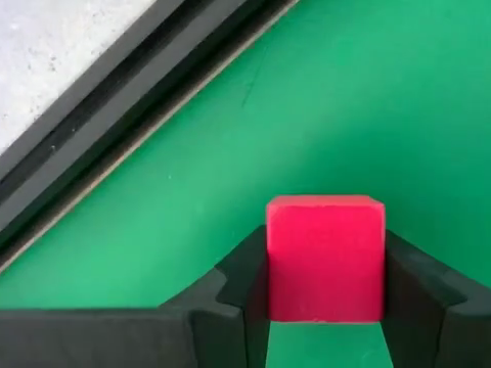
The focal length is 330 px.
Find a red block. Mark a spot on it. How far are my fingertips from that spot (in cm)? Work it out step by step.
Where the fingertips would meet: pixel (320, 245), depth ~ 11.0 cm
Red block: pixel (324, 228), depth ~ 8.2 cm
Ahead = object depth - fingertip depth = 8.2 - 11.0 = -2.8 cm
Right of the fingertips ~ -0.2 cm
Down from the fingertips ~ -0.9 cm
Straight-line distance = sqrt(ahead**2 + right**2 + down**2) = sqrt((-2.8)**2 + (-0.2)**2 + (-0.9)**2) = 2.9 cm
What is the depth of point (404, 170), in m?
0.106
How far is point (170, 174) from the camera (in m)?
0.117
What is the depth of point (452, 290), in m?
0.064
